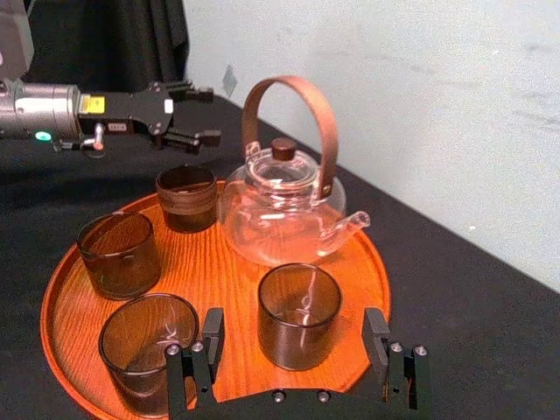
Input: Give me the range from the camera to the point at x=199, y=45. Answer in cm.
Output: 90.7 cm
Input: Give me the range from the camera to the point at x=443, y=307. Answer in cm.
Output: 34.1 cm
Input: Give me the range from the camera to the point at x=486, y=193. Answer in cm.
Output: 40.8 cm
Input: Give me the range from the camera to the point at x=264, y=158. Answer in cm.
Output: 37.4 cm
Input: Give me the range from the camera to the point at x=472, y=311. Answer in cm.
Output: 33.8 cm
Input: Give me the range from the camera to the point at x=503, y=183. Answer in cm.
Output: 38.7 cm
